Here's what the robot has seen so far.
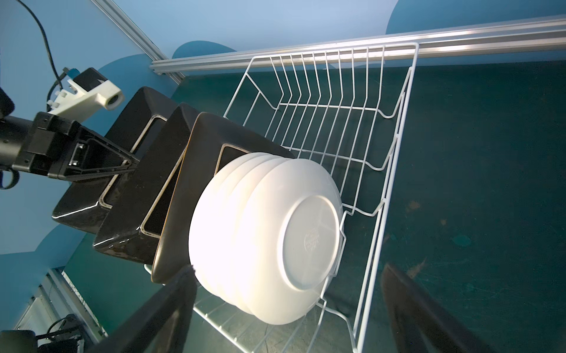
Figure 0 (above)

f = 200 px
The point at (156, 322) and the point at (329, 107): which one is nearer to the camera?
point at (156, 322)

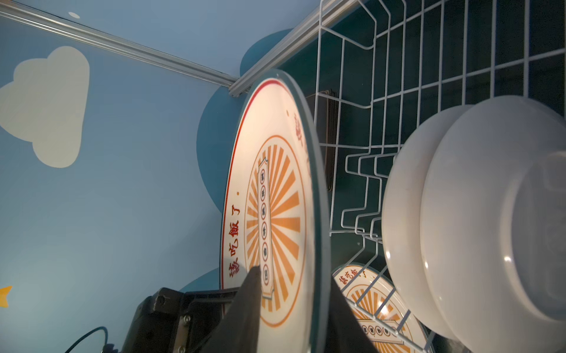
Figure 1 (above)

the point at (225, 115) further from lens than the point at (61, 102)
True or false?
True.

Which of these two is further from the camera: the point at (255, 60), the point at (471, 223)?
point at (255, 60)

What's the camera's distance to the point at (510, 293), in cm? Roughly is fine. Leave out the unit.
13

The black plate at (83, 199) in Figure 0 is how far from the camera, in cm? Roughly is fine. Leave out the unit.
31

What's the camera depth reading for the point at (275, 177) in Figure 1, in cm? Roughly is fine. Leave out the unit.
13

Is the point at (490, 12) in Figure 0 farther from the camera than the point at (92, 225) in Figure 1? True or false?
False.

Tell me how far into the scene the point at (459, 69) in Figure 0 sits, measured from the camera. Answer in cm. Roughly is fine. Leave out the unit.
38

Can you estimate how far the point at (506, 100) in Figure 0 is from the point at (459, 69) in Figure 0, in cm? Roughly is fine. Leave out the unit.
9

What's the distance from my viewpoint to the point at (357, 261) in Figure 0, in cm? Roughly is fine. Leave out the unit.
31

